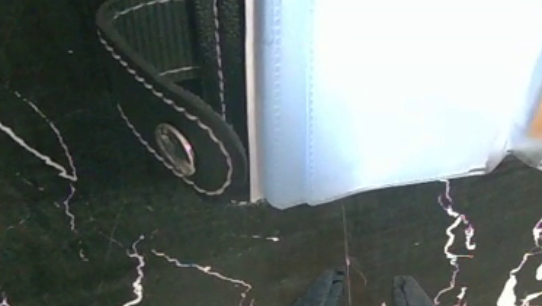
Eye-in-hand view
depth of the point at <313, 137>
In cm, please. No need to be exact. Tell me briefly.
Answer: The point at <313, 137> sits 15 centimetres from the camera.
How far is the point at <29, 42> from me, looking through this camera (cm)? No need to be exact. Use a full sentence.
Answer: Seen from the camera, the point at <29, 42> lies at a depth of 13 centimetres.
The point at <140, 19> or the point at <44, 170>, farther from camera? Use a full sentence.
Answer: Of the point at <140, 19> and the point at <44, 170>, the more remote from the camera is the point at <44, 170>.
